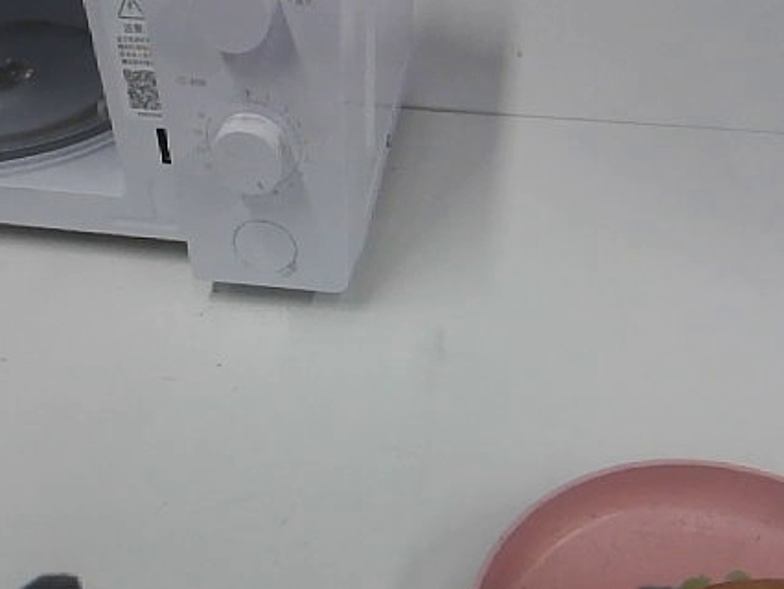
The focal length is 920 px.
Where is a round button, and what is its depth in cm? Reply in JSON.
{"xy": [265, 247], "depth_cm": 50.5}
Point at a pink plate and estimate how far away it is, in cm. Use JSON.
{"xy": [630, 527], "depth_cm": 40.7}
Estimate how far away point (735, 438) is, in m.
0.453
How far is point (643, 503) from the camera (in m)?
0.411
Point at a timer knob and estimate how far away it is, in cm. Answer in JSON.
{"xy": [221, 30], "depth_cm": 40.2}
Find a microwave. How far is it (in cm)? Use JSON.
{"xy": [221, 126], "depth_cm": 45.1}
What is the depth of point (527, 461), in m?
0.444
